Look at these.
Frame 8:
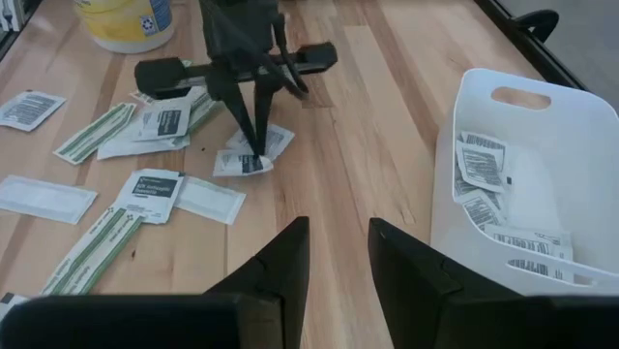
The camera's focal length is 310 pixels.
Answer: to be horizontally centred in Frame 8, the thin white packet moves right.
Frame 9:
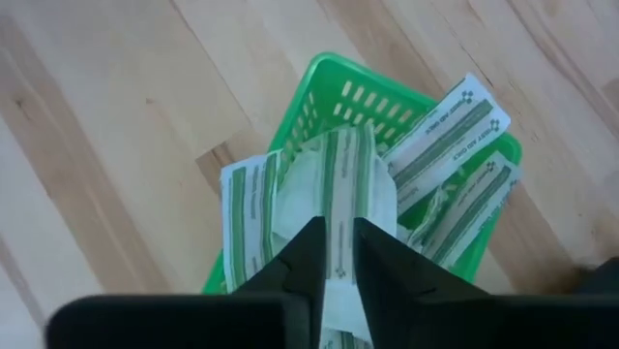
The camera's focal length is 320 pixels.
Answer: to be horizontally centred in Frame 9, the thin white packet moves left.
